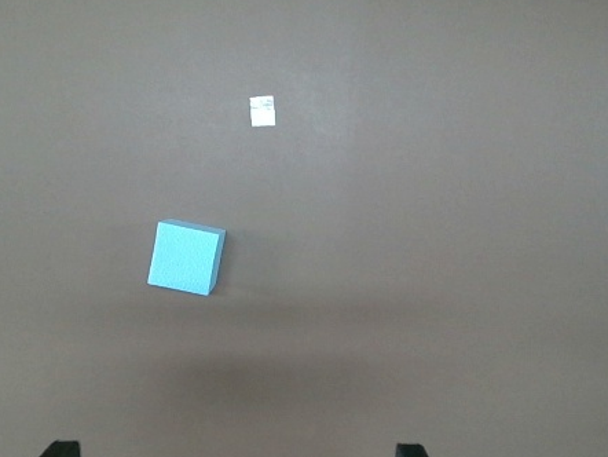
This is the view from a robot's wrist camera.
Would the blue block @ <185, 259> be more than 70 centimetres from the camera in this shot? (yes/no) no
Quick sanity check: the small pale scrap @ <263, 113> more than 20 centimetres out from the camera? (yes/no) yes
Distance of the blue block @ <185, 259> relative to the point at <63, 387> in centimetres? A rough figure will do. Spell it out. twenty-two centimetres
